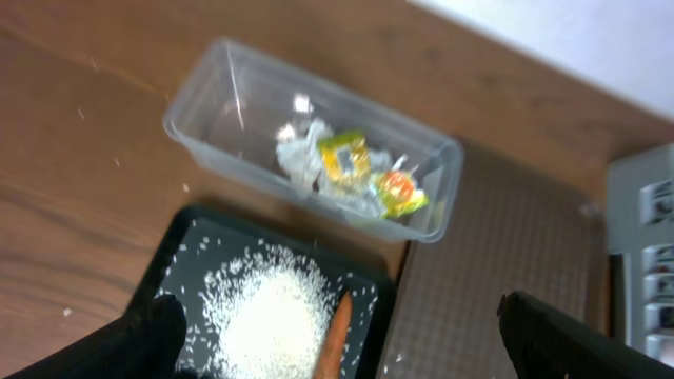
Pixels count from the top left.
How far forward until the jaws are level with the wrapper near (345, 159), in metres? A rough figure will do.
0.31
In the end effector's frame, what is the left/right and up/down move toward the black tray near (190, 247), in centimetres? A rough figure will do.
left by 18 / down by 17
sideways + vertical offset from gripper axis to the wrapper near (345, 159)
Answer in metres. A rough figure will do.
right by 0.01 / down by 0.07
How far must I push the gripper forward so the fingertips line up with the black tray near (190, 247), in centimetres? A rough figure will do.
26
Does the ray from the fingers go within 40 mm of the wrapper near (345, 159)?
no
